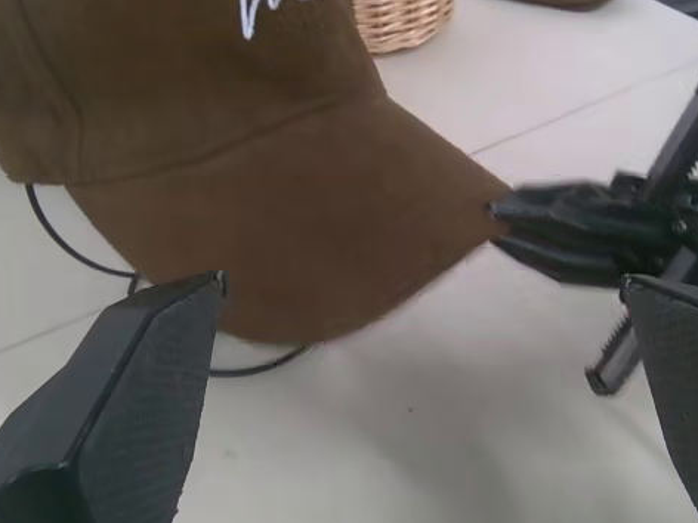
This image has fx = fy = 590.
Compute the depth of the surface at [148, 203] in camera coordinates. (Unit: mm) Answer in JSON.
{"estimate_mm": 234}

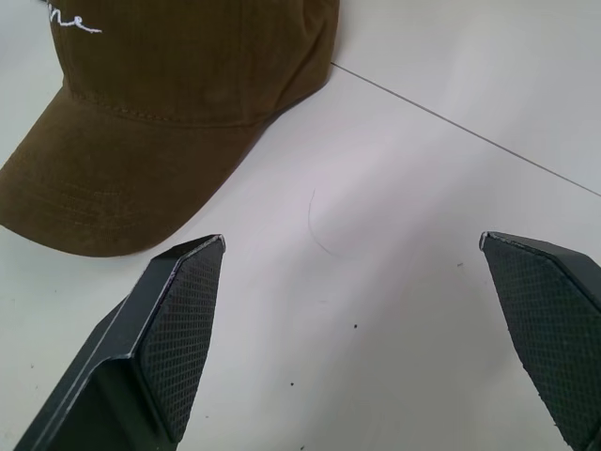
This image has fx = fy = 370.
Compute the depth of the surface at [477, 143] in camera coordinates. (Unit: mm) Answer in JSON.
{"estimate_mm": 206}

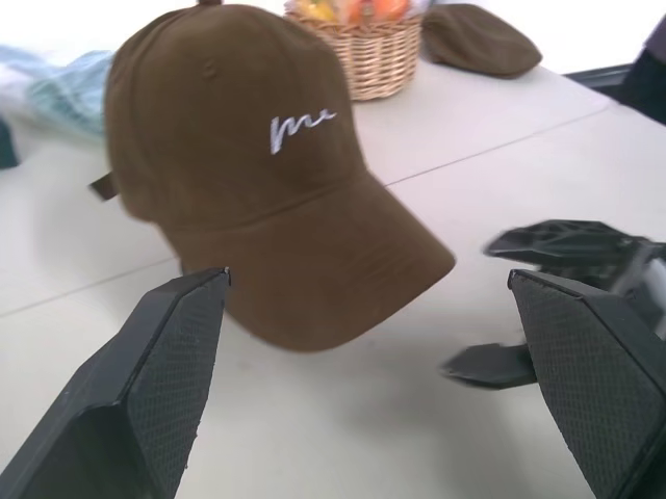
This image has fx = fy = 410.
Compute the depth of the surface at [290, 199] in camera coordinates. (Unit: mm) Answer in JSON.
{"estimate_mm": 230}

